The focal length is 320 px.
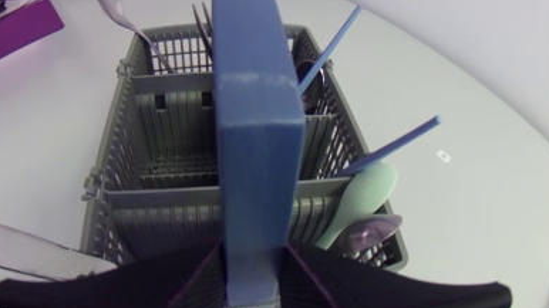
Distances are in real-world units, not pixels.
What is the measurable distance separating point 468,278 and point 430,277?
48mm

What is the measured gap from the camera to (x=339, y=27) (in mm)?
542

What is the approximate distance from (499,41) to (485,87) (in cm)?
9.2

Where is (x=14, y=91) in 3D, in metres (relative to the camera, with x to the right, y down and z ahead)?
(-0.368, -0.092, 0.346)

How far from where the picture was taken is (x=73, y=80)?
37.1cm

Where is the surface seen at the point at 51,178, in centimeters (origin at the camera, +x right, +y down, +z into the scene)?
(-22.4, 2.4, 27.1)

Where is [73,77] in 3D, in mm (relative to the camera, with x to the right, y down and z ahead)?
(-276, -108, 375)

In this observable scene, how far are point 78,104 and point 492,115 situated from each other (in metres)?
0.61

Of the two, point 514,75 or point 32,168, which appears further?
point 514,75

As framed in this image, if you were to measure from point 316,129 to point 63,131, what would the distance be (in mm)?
283

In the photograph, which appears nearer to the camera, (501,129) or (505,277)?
(505,277)

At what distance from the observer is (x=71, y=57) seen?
0.41m

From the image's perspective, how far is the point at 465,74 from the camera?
0.51m

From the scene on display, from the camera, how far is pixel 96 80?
1.229 feet

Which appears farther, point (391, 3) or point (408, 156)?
point (391, 3)

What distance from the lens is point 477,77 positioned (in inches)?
20.53

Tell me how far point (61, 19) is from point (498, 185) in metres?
0.78

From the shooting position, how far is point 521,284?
0.832ft

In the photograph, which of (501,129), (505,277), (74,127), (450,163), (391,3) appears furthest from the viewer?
(391,3)

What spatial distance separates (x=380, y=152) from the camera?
0.622ft

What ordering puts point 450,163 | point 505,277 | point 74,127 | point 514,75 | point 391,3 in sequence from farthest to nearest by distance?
point 391,3 → point 514,75 → point 450,163 → point 74,127 → point 505,277

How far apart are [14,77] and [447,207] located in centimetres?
60.9

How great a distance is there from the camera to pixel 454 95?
456mm
